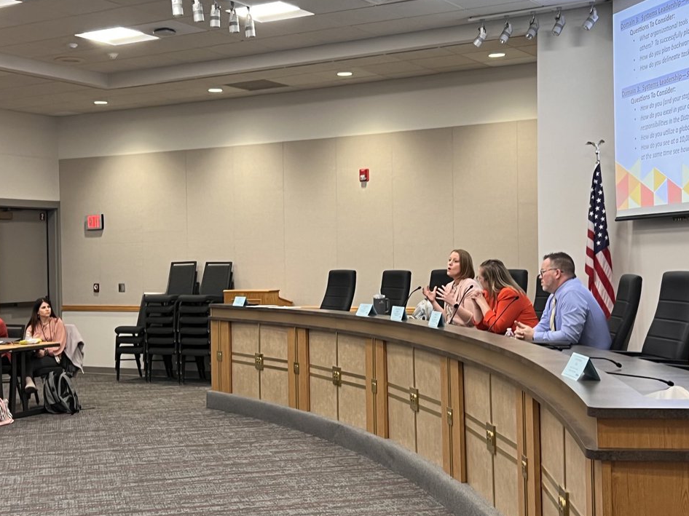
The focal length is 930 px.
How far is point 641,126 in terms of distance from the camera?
7.42m

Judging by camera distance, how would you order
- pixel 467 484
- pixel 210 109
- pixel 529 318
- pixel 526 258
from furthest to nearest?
pixel 210 109, pixel 526 258, pixel 529 318, pixel 467 484

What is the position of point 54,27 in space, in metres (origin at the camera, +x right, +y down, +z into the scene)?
(-2.63, -2.10, 8.37)

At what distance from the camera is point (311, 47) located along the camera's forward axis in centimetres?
955

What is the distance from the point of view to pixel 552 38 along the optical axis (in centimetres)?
831

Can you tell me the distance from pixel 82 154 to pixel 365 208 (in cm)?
447

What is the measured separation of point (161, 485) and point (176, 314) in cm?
548

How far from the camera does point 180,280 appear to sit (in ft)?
39.0

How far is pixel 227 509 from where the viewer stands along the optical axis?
5274 millimetres

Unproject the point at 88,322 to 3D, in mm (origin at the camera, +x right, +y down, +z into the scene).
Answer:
(-3553, 900, 12789)

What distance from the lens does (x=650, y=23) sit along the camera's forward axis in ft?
23.9

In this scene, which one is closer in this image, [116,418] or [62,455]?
[62,455]

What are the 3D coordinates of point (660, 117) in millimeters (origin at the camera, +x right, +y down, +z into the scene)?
(2410, -1074, 7170)

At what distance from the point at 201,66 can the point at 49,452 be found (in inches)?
189

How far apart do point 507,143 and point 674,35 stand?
3114mm

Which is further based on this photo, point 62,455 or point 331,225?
point 331,225

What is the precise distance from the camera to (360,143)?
10.9 metres

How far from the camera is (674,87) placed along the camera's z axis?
6.98 m

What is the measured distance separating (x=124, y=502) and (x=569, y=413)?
3.38m

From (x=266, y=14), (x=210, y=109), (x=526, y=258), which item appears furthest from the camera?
(x=210, y=109)

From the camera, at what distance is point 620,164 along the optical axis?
25.4ft

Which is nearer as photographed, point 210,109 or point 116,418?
point 116,418

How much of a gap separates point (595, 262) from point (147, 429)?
407 centimetres
